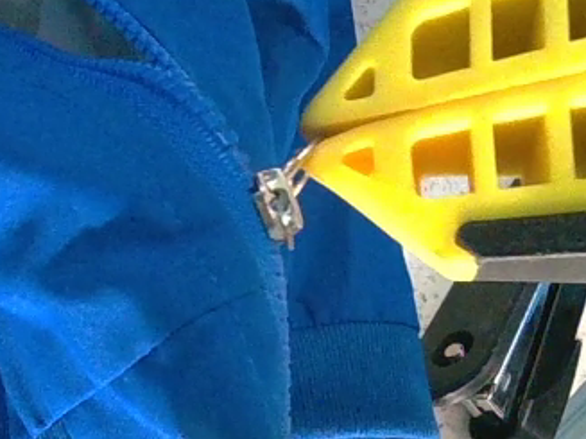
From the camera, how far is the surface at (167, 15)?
About 0.191 meters
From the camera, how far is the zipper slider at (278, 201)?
About 0.120 meters
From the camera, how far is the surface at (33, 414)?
About 0.169 meters
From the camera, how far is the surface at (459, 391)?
About 0.255 meters
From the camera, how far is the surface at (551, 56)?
About 0.102 meters
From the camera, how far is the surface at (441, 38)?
About 0.118 meters
